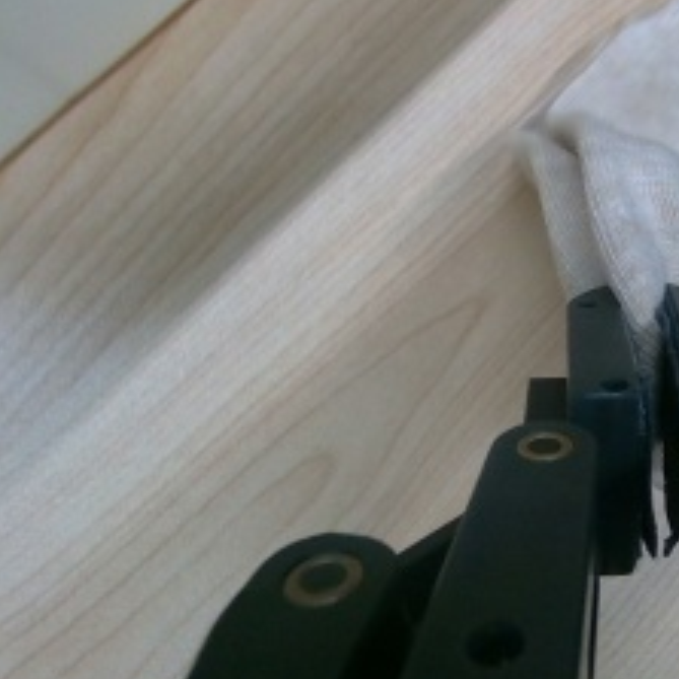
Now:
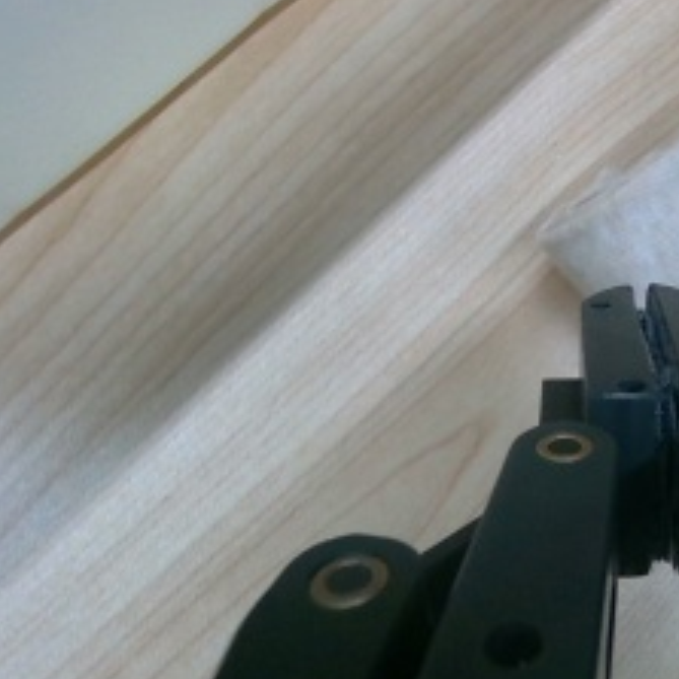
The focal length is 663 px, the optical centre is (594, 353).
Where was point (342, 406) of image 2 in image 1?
[360, 280]
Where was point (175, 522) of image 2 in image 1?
[219, 375]
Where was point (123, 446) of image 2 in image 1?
[171, 309]
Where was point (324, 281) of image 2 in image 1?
[341, 169]
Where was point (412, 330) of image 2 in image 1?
[420, 215]
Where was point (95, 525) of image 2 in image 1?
[152, 375]
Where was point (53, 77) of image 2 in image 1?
out of view
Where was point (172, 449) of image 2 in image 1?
[213, 312]
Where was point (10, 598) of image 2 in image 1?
[85, 433]
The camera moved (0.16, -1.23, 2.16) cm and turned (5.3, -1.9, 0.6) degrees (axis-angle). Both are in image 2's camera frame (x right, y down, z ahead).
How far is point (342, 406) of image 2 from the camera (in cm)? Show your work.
In image 1: (360, 280)
Lens distortion: small
Corrected for the turn = (360, 280) rotated by (-5.3, 1.9, -0.6) degrees = (385, 344)
Parallax in y = 344 - 406 = -62 px
Pixels from centre = 344 - 353 = -9 px
Depth = (focal length × move down - pixels from centre × move ahead) / parallax = (663 × (-1.23) - (-9) × 2.16) / (-62) = (-815.49 - (-19.44)) / (-62) = -796.05 / (-62) = 12.8 cm
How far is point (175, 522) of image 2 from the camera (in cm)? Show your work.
In image 1: (219, 375)
Lens distortion: small
Corrected for the turn = (219, 375) rotated by (-5.3, 1.9, -0.6) degrees = (245, 440)
Parallax in y = 440 - 522 = -82 px
Pixels from centre = 440 - 353 = 87 px
Depth = (focal length × move down - pixels from centre × move ahead) / parallax = (663 × (-1.23) - 87 × 2.16) / (-82) = (-815.49 - 187.92) / (-82) = -1003.41 / (-82) = 12.2 cm
